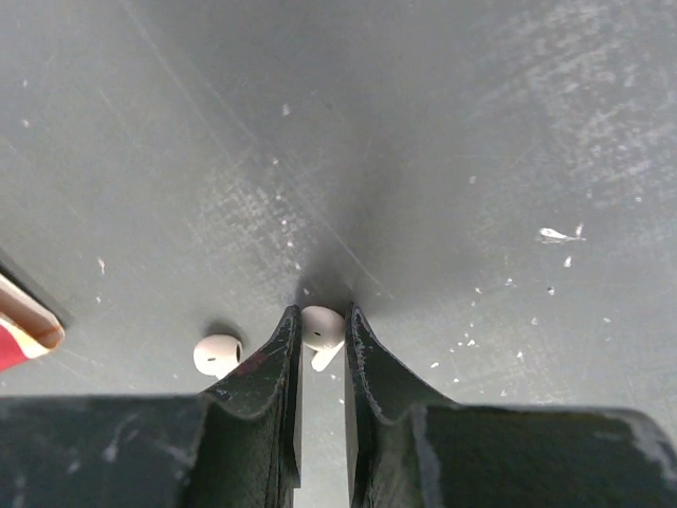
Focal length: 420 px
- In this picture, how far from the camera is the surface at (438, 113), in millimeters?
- 111 millimeters
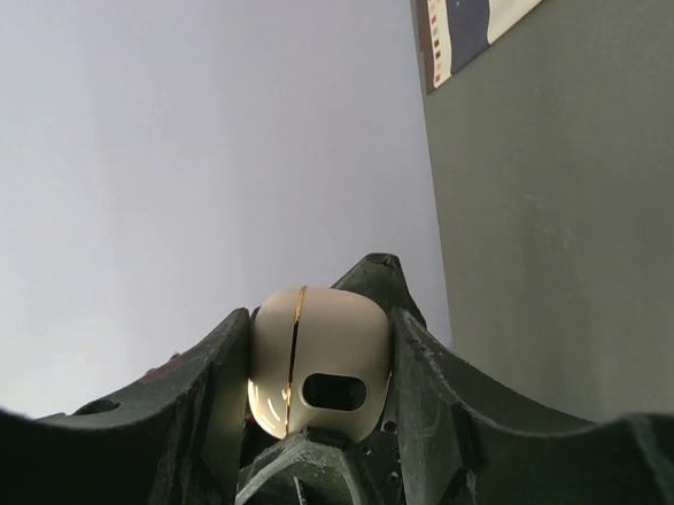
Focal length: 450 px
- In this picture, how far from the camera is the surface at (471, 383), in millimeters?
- 86 millimeters
